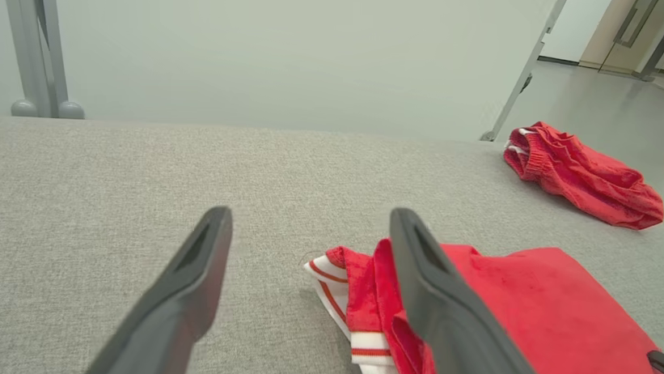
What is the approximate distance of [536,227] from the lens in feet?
1.291

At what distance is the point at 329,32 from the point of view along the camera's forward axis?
0.726m

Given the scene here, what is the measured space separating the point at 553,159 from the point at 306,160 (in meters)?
0.273

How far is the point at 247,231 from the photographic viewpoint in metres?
0.281

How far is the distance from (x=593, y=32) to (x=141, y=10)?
3903 mm

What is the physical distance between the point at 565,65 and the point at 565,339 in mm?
3944

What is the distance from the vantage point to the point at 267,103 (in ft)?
2.500

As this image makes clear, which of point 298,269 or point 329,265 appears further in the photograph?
point 298,269

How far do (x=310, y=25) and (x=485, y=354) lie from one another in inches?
28.16

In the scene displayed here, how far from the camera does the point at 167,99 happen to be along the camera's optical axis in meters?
0.690

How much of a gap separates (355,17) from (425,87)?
0.232m

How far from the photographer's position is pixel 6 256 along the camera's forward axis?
21.3cm

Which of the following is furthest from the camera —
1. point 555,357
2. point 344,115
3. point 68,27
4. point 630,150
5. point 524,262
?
point 630,150

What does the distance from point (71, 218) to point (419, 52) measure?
72.3 cm

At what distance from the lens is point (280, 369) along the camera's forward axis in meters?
0.205

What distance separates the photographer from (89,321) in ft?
0.640

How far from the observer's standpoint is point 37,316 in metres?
0.190

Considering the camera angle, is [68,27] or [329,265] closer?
[329,265]

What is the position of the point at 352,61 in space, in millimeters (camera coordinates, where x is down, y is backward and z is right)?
(-242, -774, 39)

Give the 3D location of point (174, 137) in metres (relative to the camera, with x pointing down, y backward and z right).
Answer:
(-0.050, -0.385, -0.157)

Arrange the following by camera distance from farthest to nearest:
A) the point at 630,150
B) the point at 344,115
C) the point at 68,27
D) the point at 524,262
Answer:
the point at 630,150 > the point at 344,115 > the point at 68,27 > the point at 524,262

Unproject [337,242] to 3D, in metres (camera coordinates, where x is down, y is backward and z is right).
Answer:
(0.041, -0.294, 0.005)

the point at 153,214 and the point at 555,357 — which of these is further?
the point at 153,214
